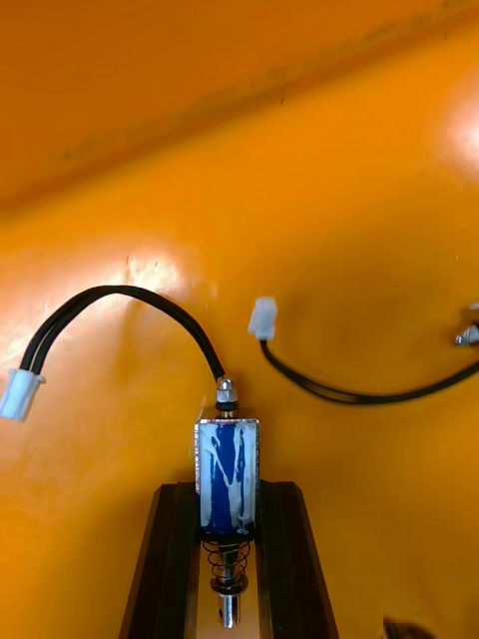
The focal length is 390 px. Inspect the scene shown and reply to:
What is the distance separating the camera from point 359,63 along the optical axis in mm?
113

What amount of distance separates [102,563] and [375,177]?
0.13 meters

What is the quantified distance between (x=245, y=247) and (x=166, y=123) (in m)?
0.04

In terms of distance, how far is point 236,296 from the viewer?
111 millimetres

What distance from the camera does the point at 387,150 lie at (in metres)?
0.12

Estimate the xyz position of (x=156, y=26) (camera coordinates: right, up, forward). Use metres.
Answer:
(-0.014, 0.055, 0.075)

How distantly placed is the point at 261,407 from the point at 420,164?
0.09 meters

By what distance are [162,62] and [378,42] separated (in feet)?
0.21

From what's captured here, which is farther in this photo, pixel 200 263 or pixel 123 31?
pixel 200 263

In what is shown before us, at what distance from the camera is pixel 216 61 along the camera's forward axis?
3.55 inches

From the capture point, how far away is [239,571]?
3.79 inches

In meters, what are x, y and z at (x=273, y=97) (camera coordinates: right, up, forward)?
(0.013, 0.061, 0.112)

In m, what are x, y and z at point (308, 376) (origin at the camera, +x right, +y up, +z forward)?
(0.022, -0.019, 0.111)

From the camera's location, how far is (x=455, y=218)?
11.4 centimetres

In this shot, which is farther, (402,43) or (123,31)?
(402,43)

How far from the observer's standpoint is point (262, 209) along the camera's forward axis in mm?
113

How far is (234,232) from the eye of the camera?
0.11 metres

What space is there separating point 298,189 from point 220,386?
0.198 ft

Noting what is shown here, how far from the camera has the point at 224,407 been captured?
10.0cm

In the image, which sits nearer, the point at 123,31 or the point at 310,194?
the point at 123,31

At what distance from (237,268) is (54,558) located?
0.10m
